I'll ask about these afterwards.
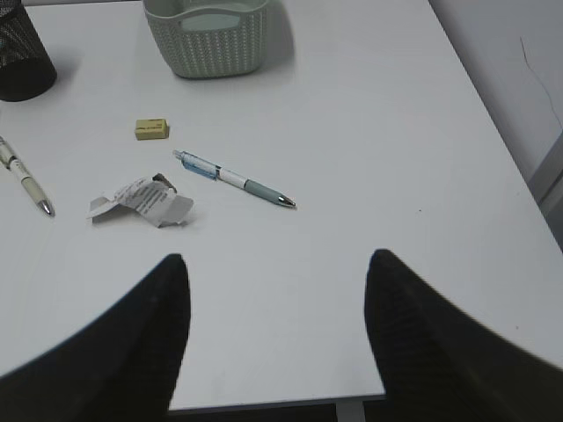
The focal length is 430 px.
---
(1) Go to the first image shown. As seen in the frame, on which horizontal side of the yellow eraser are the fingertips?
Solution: right
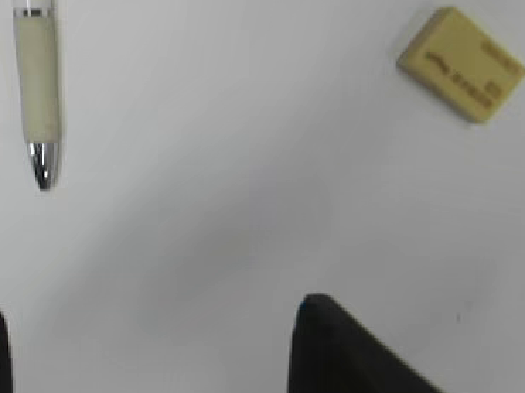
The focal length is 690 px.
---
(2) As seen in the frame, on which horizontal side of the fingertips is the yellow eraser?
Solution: right
